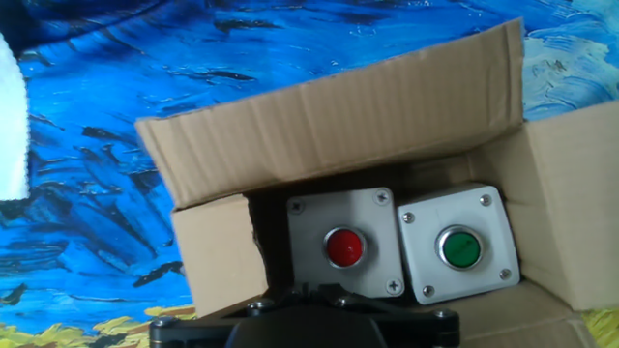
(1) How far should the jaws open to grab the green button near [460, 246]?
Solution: 0.9 inches
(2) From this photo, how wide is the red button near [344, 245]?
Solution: 1.0 inches
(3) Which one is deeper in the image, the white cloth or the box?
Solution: the white cloth
